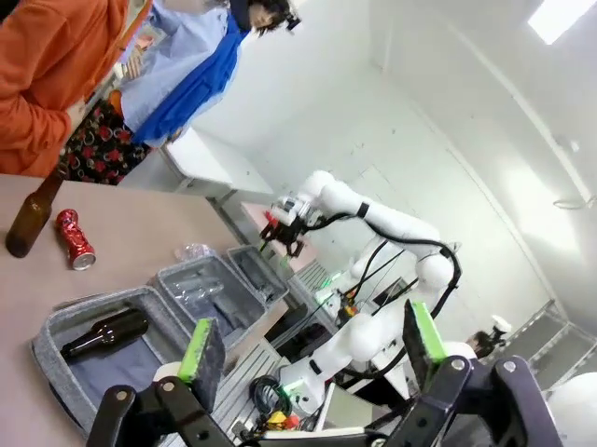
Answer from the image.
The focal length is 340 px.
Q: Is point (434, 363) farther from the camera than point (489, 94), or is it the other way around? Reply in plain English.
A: I'd go with point (489, 94).
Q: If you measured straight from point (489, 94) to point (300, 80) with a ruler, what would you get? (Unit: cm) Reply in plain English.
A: Somewhere around 179 centimetres.
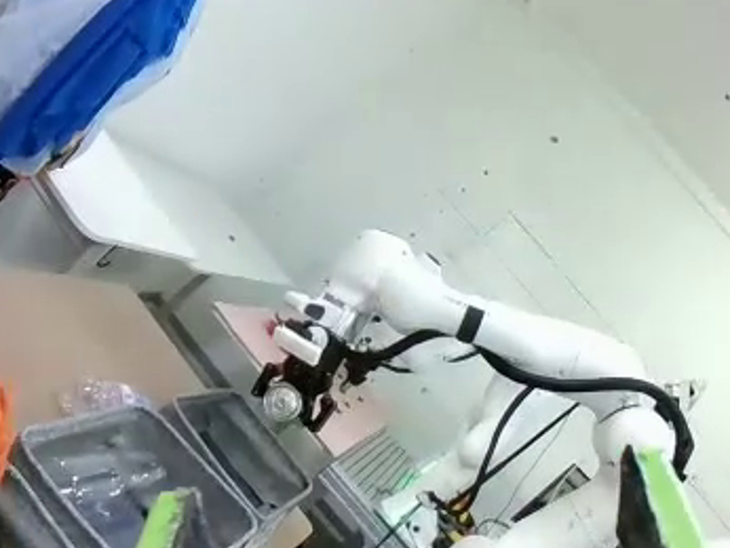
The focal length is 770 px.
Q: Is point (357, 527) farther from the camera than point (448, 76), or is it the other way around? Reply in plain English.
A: I'd go with point (448, 76).
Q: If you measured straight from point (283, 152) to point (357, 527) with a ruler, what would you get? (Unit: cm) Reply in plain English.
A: Somewhere around 230 centimetres.
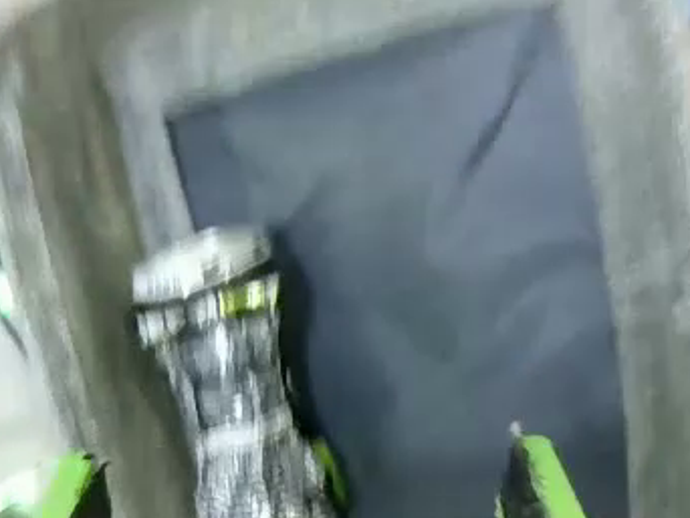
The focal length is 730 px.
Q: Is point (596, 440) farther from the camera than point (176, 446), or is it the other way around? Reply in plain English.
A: I'd go with point (176, 446).
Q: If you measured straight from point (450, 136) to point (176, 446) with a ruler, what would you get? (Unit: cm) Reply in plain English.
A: Somewhere around 18 centimetres.
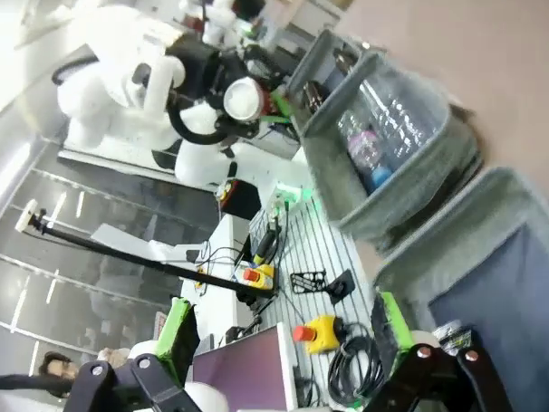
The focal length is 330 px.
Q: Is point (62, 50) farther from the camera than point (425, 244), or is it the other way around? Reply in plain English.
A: I'd go with point (62, 50).
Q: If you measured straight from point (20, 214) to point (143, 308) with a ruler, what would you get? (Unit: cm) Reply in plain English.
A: Somewhere around 183 centimetres.
